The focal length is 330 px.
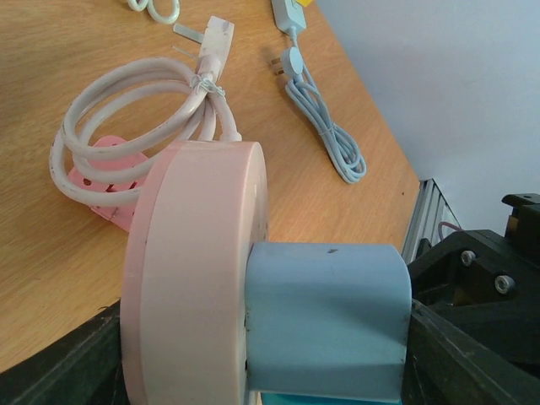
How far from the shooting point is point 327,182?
0.463 m

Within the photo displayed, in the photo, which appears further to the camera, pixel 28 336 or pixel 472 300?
pixel 28 336

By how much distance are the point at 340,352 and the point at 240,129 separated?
1.042ft

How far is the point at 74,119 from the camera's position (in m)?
0.191

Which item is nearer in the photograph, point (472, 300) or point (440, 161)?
point (472, 300)

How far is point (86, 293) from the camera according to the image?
21.9 cm

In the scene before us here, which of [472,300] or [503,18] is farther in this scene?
[503,18]

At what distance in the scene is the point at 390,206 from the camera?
1.909 feet

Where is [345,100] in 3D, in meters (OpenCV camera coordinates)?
(0.139, -0.177, 0.587)

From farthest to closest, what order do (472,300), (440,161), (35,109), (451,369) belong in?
1. (440,161)
2. (35,109)
3. (472,300)
4. (451,369)

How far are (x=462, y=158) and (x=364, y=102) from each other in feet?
0.871

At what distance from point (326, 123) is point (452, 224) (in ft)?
1.589

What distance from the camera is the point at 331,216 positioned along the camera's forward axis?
0.443 meters

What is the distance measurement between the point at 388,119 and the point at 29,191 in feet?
2.261

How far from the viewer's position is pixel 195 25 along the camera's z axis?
37.5 centimetres

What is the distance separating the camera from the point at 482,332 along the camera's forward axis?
0.111 m

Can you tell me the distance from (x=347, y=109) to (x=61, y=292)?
511 mm

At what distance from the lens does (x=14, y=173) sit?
0.212 m

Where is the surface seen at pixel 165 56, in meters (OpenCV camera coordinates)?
(-0.102, -0.145, 0.330)

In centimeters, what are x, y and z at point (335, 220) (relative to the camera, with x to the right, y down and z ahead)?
(9.2, 2.8, 44.8)

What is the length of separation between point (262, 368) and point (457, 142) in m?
0.753

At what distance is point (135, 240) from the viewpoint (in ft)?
0.260

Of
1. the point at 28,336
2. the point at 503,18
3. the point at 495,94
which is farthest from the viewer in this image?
the point at 495,94
